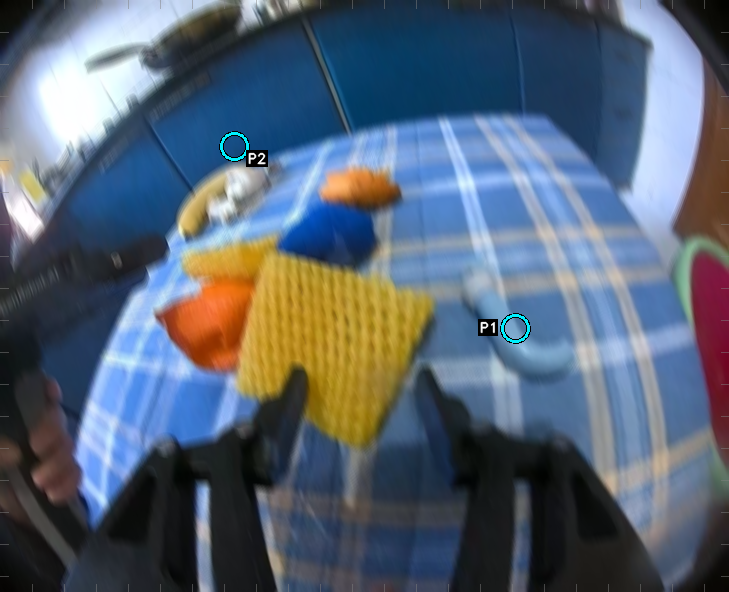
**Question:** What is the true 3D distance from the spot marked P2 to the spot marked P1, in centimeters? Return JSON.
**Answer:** {"value_cm": 61.1}

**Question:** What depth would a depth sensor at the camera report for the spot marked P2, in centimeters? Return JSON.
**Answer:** {"value_cm": 48.5}

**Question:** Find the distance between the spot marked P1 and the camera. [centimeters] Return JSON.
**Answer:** {"value_cm": 11.1}

